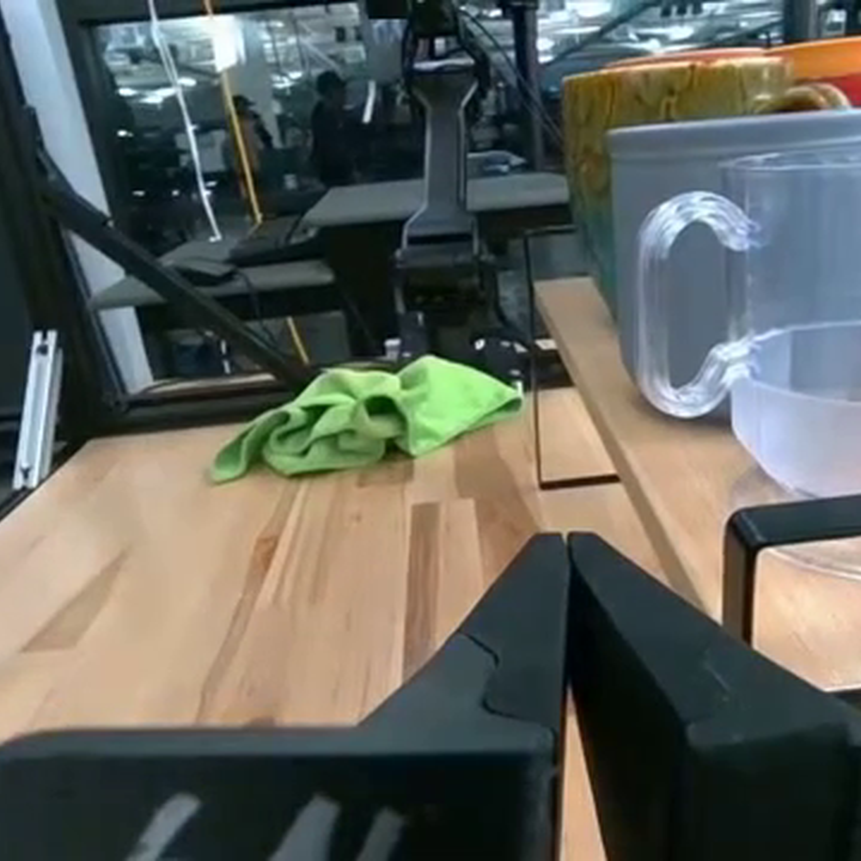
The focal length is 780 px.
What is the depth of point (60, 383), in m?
0.771
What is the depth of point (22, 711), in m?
0.389
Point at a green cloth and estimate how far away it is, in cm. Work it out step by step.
Location: (364, 414)
Opposite edges: (241, 433), (518, 393)
Span in the image = √((518 − 241)² + (433 − 393)²) = 280 px
Real span ≈ 25.7 cm
Depth = focal length × real span / span in the image = 780 × 25.7 / 280 = 71.6 cm
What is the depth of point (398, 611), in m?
0.446
